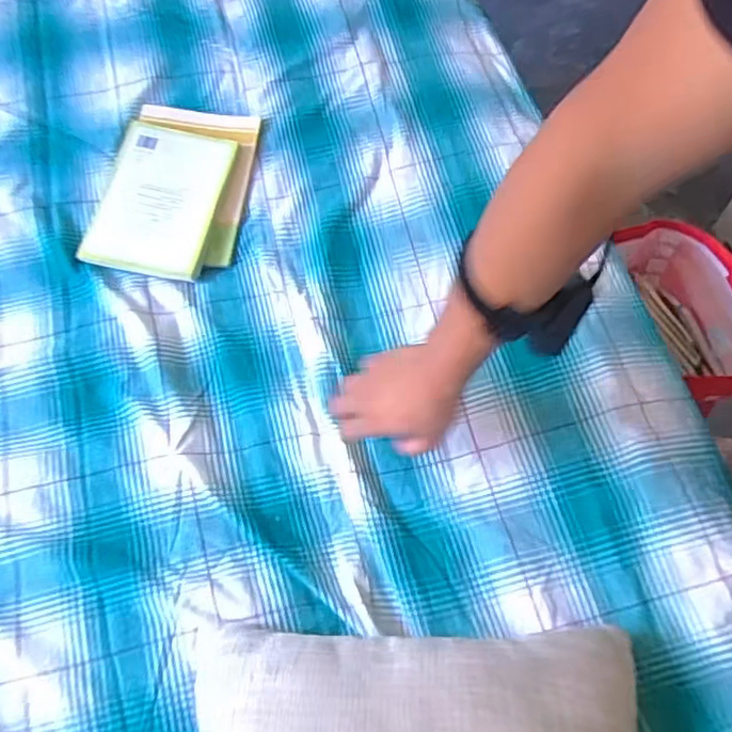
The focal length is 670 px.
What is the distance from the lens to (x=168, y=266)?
779 mm

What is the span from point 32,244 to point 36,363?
0.155 metres

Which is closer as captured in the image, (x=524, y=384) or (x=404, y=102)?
(x=524, y=384)

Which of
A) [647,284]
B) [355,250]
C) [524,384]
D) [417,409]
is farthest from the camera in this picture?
[647,284]

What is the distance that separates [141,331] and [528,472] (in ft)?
1.439

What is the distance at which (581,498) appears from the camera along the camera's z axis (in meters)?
0.635

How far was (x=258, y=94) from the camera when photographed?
2.762ft

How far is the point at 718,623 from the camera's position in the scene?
0.582m

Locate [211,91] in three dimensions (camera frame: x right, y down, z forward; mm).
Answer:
(-200, -356, 862)

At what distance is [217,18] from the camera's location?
88.2 centimetres

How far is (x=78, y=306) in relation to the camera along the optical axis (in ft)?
2.515

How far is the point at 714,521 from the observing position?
1.987 feet

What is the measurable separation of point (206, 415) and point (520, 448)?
325 mm

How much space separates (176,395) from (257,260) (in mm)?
187

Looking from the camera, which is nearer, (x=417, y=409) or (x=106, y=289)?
(x=417, y=409)

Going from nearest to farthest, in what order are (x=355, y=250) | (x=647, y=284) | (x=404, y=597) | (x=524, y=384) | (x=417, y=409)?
(x=417, y=409), (x=404, y=597), (x=524, y=384), (x=355, y=250), (x=647, y=284)

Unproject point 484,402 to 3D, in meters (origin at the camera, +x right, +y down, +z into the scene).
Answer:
(0.124, 0.038, 0.688)

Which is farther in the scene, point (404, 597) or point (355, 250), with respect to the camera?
point (355, 250)

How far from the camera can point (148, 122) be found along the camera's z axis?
2.689 feet

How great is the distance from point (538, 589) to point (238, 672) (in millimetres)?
271

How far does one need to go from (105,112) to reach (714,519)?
0.832m

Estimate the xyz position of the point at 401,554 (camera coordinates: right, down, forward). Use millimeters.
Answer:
(34, 180, 639)

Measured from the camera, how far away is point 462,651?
1.725 ft
